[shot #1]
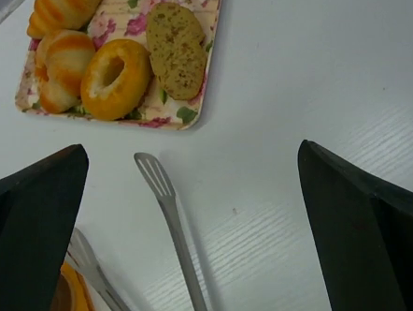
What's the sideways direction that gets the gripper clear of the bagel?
Right.
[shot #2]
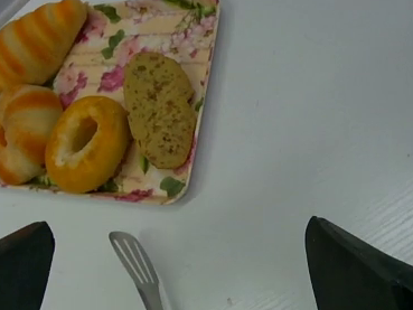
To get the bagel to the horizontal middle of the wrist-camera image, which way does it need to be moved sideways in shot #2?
Right.
